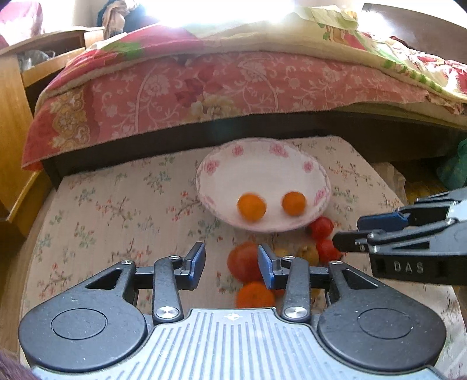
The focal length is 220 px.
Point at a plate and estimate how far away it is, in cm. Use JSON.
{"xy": [270, 168], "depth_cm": 33.6}
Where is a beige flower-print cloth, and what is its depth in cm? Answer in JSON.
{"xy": [140, 210], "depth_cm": 28.7}
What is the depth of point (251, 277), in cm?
20.0
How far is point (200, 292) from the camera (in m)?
0.21
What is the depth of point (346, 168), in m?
0.35
